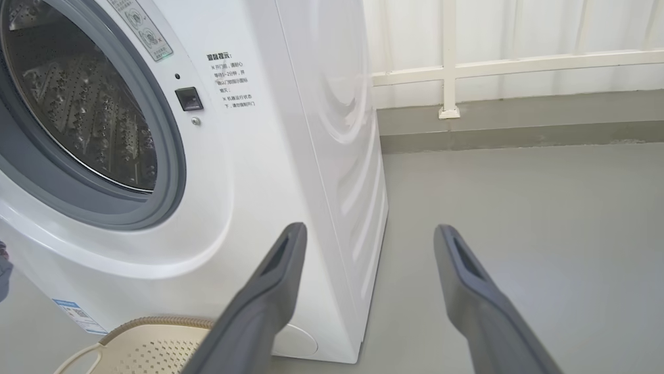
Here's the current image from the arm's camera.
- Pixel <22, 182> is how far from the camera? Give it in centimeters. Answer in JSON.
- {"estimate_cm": 45.8}
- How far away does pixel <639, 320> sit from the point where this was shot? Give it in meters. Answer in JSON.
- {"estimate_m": 0.469}
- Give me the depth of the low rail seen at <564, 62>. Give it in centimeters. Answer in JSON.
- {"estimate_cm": 87.9}
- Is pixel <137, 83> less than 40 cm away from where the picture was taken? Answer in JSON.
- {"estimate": true}
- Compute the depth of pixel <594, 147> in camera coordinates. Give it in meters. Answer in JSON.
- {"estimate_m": 0.882}
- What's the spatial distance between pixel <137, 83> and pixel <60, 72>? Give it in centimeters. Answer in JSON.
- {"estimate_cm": 33.0}
